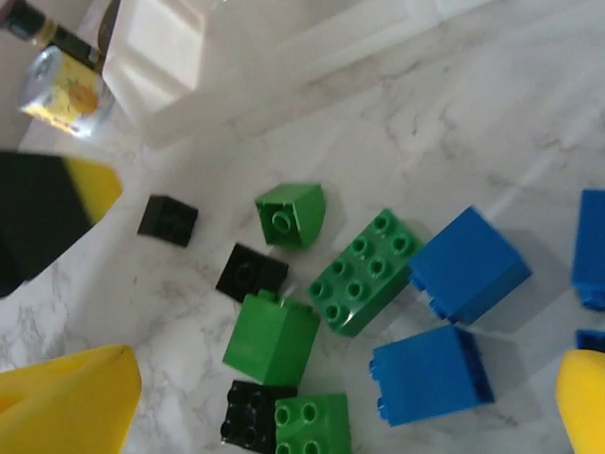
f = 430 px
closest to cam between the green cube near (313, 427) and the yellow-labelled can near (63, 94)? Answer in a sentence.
Between the yellow-labelled can near (63, 94) and the green cube near (313, 427), the nearer to the camera turns out to be the green cube.
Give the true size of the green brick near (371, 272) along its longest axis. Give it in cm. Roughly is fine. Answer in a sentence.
The longest side of the green brick near (371, 272) is approximately 6 cm.
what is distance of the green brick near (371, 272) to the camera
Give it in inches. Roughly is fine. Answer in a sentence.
Measured from the camera, the green brick near (371, 272) is 8 in away.
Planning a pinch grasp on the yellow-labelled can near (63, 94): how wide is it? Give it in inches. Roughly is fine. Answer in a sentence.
The true width of the yellow-labelled can near (63, 94) is 3 in.
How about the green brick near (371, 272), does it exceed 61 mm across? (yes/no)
no
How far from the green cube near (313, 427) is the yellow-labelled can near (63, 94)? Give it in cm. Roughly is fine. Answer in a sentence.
The segment joining the yellow-labelled can near (63, 94) and the green cube near (313, 427) has a length of 42 cm.
